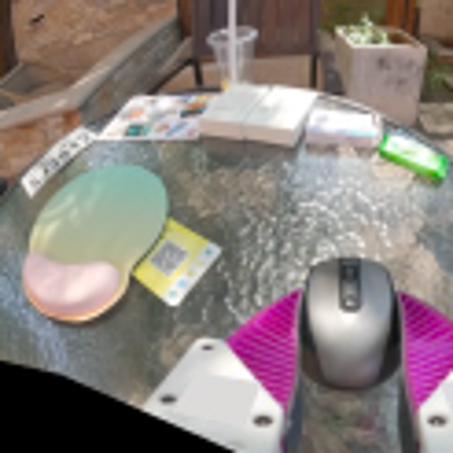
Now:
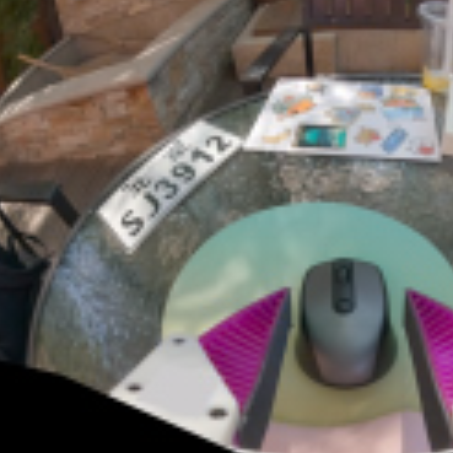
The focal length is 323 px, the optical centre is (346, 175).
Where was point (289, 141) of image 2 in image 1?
[120, 134]
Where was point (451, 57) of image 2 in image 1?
[231, 67]
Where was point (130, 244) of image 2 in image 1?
[31, 194]
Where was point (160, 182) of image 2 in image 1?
[51, 161]
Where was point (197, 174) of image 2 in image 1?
[69, 155]
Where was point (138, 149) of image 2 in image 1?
hidden
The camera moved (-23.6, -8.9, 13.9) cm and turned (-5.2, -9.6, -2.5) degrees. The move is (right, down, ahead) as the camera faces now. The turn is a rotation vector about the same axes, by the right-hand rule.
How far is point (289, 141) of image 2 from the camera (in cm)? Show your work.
Match in image 1: (120, 134)
Lens distortion: too large to triangulate
Depth by eye ≈ 34.8 cm
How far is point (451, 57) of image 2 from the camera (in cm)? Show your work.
Match in image 1: (231, 67)
Lens distortion: too large to triangulate
Depth by eye ≈ 37.6 cm
